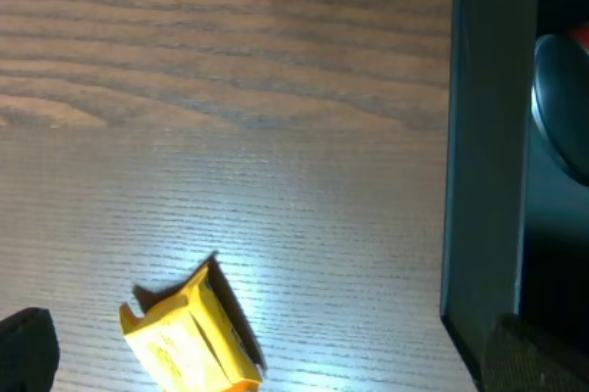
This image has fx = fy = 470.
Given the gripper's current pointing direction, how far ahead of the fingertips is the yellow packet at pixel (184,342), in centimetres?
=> Around 10.7 cm.
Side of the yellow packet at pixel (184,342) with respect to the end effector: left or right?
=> Left.
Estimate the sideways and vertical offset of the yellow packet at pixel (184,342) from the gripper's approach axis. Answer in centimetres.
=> 4.2 cm left; 11.5 cm down.
